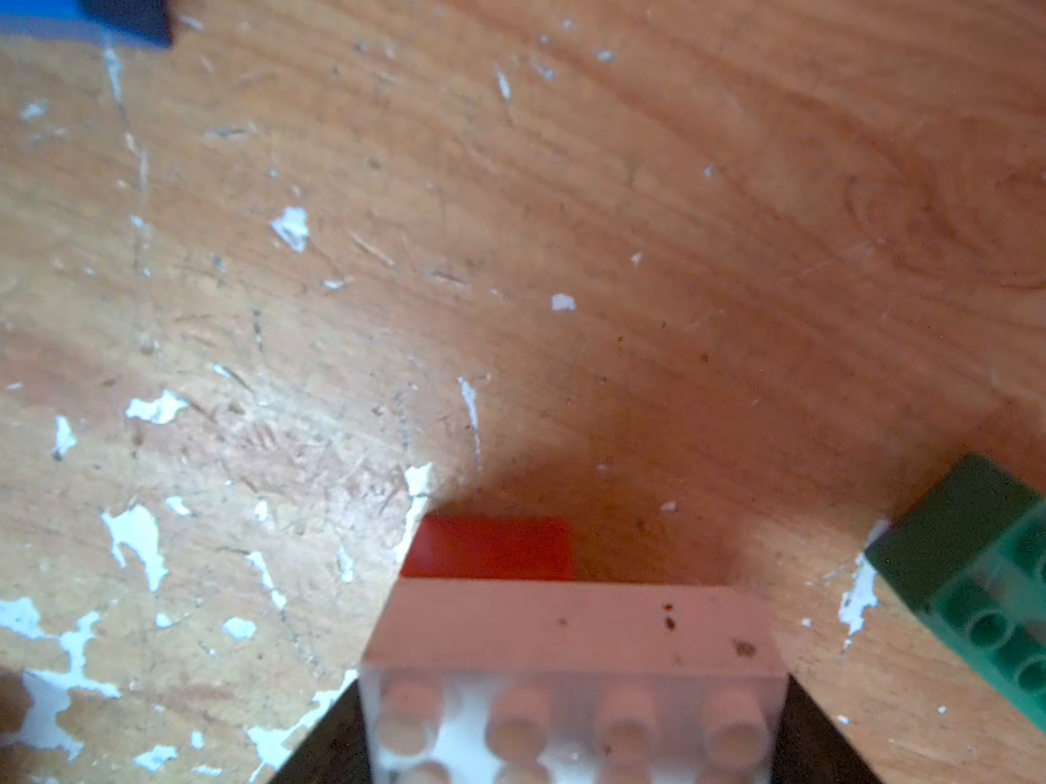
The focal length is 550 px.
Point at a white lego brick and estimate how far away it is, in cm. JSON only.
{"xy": [560, 705], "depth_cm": 8.1}
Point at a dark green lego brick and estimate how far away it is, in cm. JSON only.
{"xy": [988, 564], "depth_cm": 10.6}
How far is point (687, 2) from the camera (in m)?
0.10
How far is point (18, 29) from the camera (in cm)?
8.7
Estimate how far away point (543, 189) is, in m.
0.10
